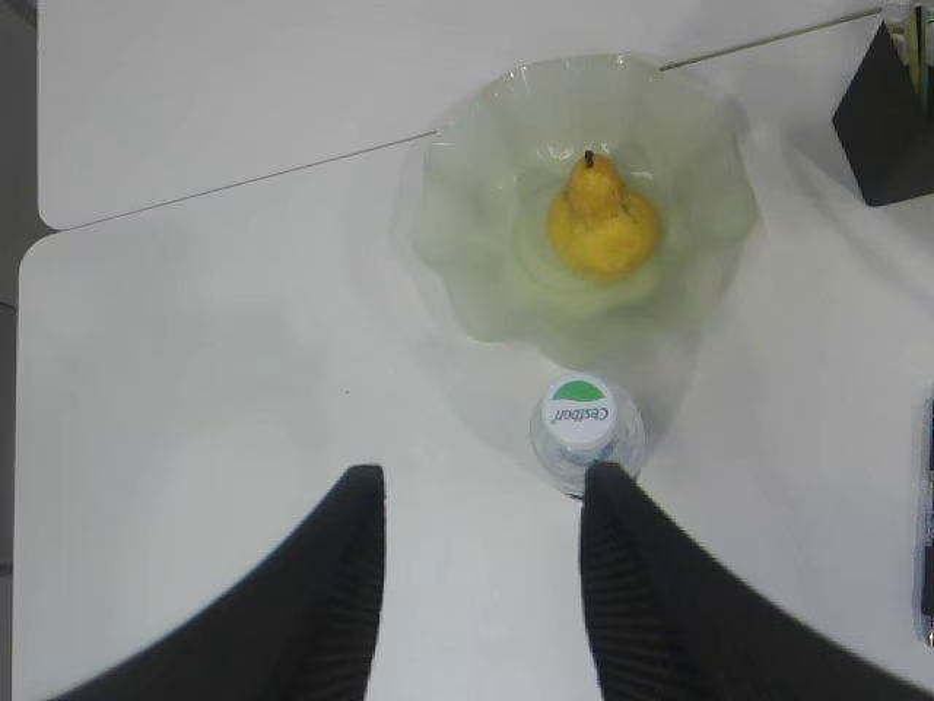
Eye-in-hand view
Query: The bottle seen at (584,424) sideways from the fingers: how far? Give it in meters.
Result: 0.046 meters to the right
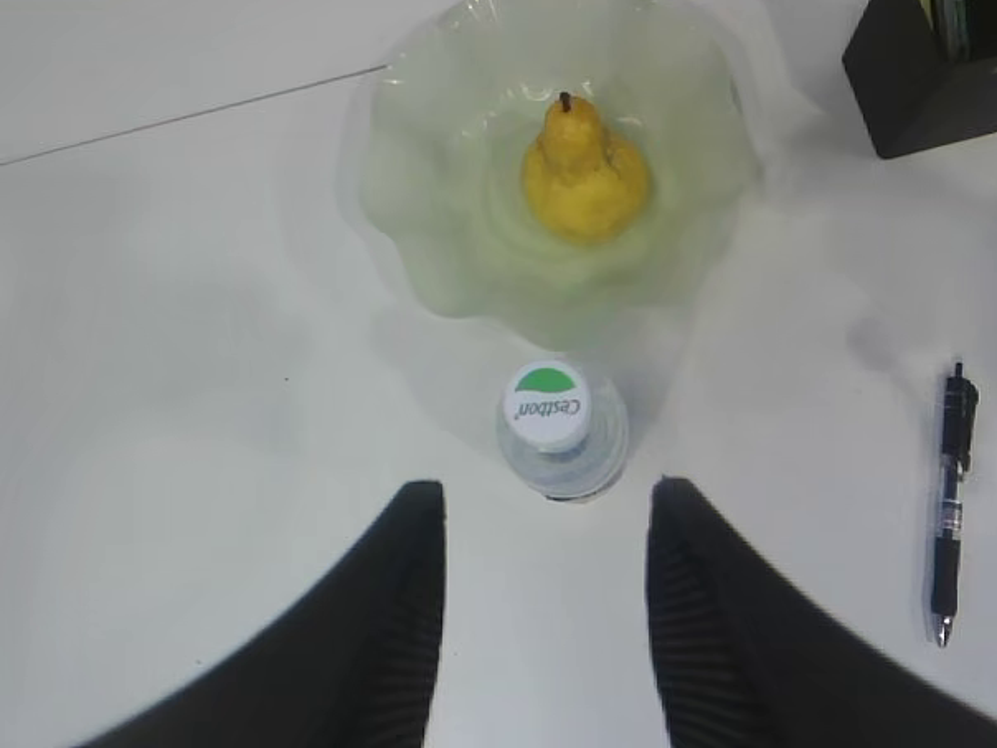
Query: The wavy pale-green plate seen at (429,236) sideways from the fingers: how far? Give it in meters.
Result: 0.061 meters to the left
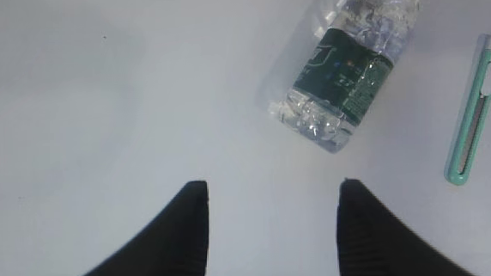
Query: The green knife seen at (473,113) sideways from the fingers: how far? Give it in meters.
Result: 0.171 meters to the right
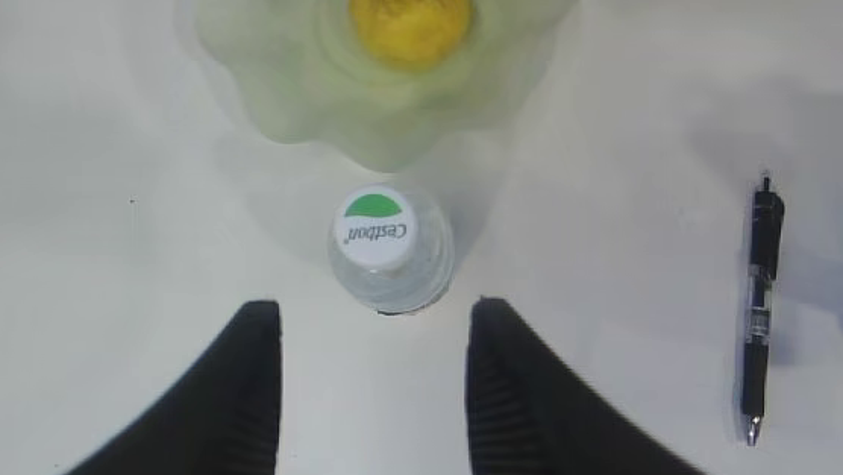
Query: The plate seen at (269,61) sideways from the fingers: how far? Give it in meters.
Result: 0.059 meters to the left
